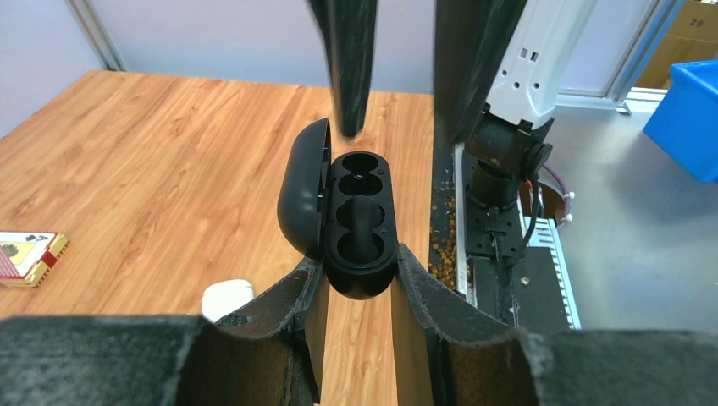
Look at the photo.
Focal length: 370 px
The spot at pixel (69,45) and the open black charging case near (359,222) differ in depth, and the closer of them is the open black charging case near (359,222).
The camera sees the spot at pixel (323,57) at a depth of 0.72 m.
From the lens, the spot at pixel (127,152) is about 0.58 m away.
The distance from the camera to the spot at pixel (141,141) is 0.59 m.
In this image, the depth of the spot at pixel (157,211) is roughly 0.50 m.
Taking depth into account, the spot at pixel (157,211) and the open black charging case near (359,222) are 0.47 m apart.
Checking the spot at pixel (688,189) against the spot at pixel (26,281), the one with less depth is the spot at pixel (26,281).
